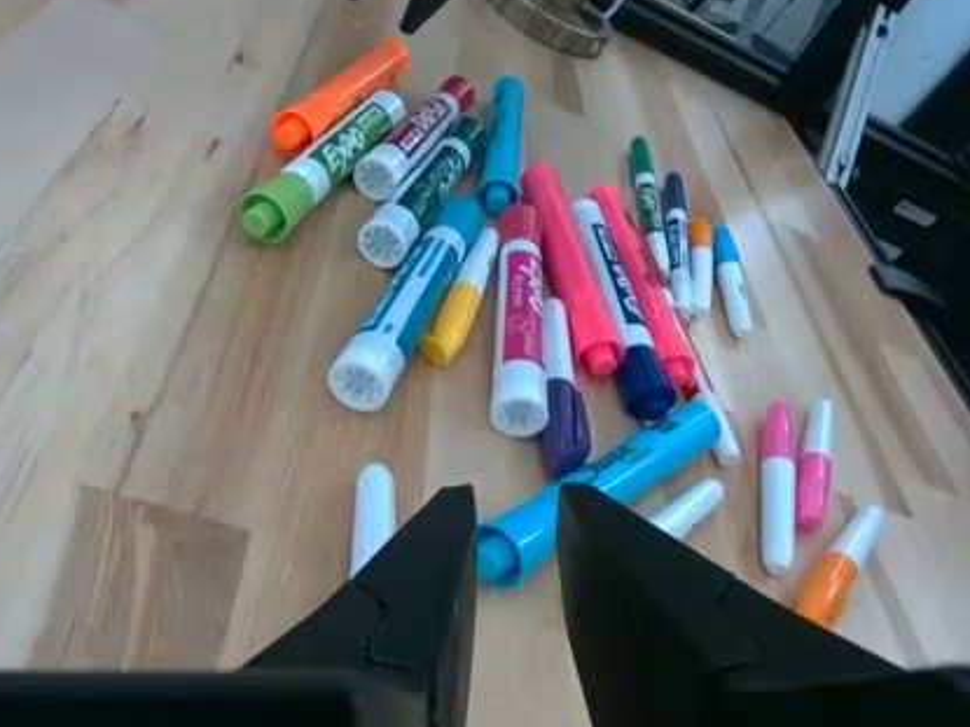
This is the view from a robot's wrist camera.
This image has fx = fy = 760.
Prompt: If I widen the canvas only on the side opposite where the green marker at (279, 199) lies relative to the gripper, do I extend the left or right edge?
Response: right

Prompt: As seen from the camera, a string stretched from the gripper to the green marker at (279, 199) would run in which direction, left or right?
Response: left

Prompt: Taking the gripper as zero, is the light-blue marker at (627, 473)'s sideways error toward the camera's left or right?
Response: right

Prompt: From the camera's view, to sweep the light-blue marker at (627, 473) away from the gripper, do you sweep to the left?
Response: no

